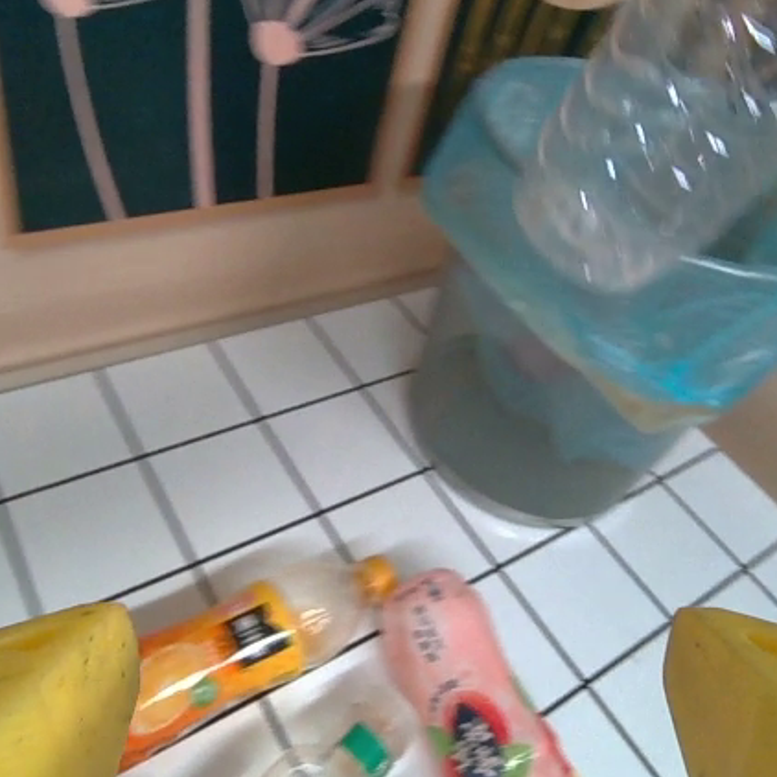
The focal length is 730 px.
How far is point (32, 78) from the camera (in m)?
0.455
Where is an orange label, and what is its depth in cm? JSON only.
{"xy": [240, 649], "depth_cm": 40.7}
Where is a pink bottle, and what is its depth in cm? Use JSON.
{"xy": [507, 766], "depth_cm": 39.0}
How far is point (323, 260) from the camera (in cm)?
72.1
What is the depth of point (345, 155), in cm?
64.3
